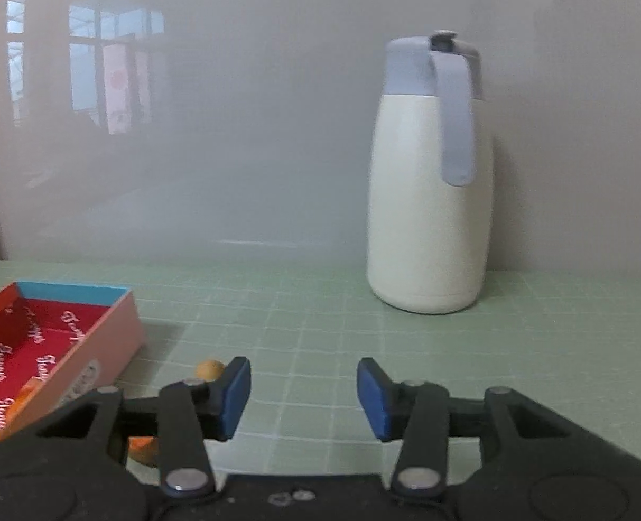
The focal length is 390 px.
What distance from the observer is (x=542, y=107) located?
16.33 inches

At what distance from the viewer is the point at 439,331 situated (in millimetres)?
364

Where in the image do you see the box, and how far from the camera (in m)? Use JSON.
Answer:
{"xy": [103, 343], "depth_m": 0.278}

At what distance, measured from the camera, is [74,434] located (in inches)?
2.76

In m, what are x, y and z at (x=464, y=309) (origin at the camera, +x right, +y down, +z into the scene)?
(0.153, 0.051, 0.398)

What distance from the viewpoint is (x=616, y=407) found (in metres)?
0.240

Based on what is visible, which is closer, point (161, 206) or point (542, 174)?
point (542, 174)

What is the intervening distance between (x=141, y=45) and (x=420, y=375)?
0.533m

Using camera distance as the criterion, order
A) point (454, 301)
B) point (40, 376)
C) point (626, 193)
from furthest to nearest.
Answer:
1. point (626, 193)
2. point (454, 301)
3. point (40, 376)

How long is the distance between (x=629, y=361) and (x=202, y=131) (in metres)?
0.567

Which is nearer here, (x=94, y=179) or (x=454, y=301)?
(x=454, y=301)

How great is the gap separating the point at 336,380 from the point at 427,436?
244 millimetres

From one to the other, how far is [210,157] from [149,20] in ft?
0.739

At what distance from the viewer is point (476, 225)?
14.23 inches

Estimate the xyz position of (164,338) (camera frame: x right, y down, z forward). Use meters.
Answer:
(-0.153, 0.076, 0.362)

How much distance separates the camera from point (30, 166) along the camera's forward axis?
1.767 ft

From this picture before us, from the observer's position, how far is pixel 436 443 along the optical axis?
2.65 inches

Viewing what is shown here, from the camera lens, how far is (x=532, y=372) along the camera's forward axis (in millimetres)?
297
